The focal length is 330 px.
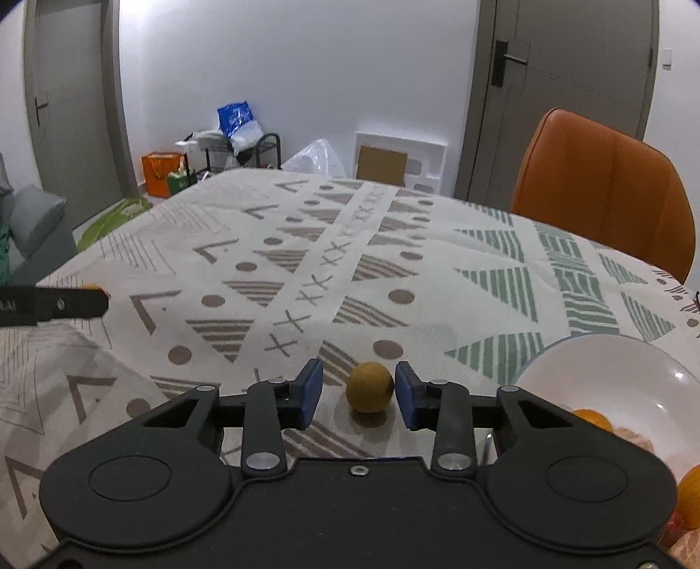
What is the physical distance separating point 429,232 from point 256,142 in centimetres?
163.2

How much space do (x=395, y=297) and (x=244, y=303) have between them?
0.108m

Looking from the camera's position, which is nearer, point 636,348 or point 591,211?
point 636,348

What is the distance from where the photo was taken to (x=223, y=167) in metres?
1.843

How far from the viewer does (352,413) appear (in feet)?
0.548

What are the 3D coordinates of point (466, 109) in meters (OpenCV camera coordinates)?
(0.499, -0.837, 1.301)

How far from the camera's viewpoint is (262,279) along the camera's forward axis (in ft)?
0.800

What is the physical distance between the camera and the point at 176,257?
0.876 ft

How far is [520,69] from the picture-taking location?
42.84 inches

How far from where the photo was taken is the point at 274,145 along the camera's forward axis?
66.07 inches

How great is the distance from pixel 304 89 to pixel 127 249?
1595 mm

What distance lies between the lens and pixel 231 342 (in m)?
0.195

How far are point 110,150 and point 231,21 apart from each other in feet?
4.691

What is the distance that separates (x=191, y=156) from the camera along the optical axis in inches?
70.47

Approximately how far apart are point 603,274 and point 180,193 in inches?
21.35

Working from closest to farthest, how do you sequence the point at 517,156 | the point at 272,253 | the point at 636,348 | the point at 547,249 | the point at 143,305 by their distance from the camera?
the point at 636,348 → the point at 143,305 → the point at 272,253 → the point at 547,249 → the point at 517,156

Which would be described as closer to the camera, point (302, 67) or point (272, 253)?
point (272, 253)

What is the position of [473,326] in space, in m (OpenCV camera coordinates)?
(0.078, 0.025, 0.214)

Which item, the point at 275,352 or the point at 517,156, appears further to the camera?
the point at 517,156

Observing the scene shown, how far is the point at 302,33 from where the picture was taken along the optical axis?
1.297 metres

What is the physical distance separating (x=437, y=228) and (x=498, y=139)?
4.326ft

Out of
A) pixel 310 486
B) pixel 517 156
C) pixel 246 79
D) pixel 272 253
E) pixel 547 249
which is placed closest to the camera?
pixel 310 486

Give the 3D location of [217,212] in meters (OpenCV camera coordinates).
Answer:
(-0.165, -0.089, 0.346)
